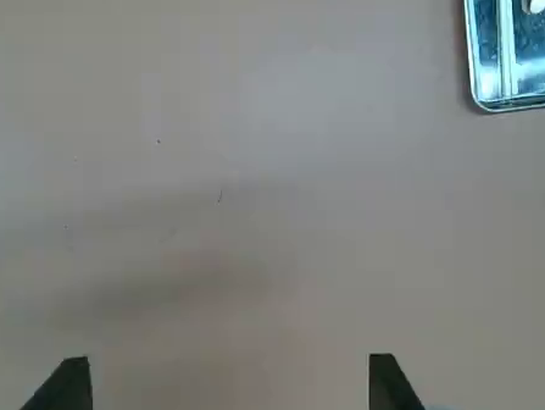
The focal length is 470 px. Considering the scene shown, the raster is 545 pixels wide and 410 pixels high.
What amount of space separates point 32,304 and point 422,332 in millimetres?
487

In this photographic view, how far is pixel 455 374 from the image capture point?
604mm

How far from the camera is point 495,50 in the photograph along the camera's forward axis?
553 mm

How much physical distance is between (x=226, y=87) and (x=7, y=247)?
1.089 ft

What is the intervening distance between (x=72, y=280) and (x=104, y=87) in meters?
0.239

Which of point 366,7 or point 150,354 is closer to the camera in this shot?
point 366,7

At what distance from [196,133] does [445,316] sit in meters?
0.380

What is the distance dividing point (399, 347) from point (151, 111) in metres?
0.420

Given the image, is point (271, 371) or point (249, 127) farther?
point (271, 371)

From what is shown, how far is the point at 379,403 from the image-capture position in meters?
0.129

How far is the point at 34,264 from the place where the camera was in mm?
574

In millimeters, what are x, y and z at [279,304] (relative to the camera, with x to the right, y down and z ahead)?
(9, 123, 588)

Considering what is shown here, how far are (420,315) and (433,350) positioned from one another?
0.050m

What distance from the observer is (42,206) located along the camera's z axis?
565 millimetres

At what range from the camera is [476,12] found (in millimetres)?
548

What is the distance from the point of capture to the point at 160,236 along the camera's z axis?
57.3 centimetres

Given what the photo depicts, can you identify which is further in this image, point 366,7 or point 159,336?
point 159,336

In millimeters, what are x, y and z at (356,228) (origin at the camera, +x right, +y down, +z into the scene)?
(102, 29, 578)

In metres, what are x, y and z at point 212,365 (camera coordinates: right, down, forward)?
(-0.075, 0.201, 0.596)

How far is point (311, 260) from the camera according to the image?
582mm

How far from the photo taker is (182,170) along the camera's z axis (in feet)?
1.850
